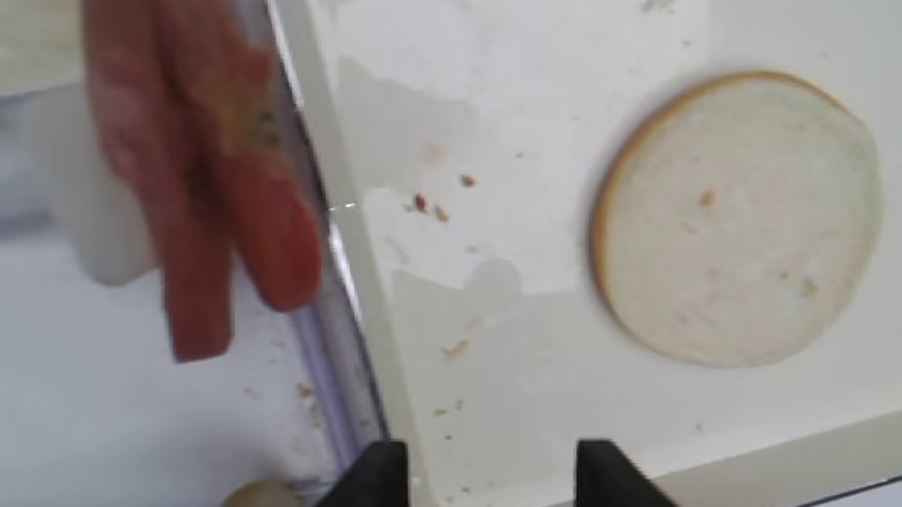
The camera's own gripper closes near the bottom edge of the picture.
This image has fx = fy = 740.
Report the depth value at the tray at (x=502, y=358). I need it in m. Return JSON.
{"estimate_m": 0.246}
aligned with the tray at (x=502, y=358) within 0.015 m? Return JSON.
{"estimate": false}
